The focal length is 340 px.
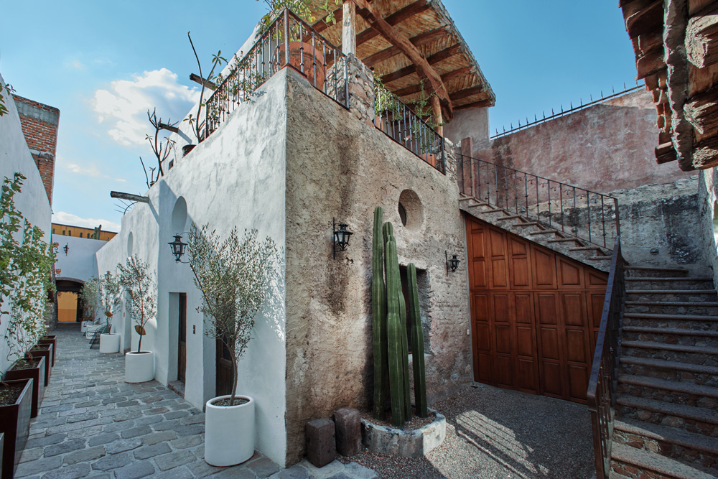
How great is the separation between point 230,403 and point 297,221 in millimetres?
2131

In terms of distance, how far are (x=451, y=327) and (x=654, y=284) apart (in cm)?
317

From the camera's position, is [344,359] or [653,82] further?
[344,359]

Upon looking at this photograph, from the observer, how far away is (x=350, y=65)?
505cm

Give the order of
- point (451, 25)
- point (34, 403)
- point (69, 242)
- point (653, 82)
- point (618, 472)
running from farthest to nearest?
point (69, 242) > point (451, 25) > point (34, 403) > point (618, 472) > point (653, 82)

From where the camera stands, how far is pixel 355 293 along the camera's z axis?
439cm

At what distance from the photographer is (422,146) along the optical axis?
6.94m

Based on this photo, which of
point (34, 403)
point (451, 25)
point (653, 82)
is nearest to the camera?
point (653, 82)

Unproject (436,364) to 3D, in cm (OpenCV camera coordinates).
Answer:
(130, 210, 577)

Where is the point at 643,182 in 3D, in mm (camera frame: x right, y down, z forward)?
(5419, -1080, 6535)

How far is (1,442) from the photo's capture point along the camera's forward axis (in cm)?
281

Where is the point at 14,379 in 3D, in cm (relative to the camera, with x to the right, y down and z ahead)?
(-467, 190, 466)

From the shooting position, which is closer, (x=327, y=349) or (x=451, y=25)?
(x=327, y=349)

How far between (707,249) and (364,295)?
5387 mm

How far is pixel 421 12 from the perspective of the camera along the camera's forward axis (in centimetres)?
637

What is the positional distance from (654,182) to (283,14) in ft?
23.1

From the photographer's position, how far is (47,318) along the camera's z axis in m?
13.6

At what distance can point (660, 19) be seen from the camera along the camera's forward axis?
1.56 meters

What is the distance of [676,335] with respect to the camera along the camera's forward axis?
402 centimetres

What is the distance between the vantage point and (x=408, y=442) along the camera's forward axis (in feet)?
12.0

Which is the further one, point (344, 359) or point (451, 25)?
point (451, 25)

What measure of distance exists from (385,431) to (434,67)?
24.9 feet

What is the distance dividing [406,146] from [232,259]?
161 inches
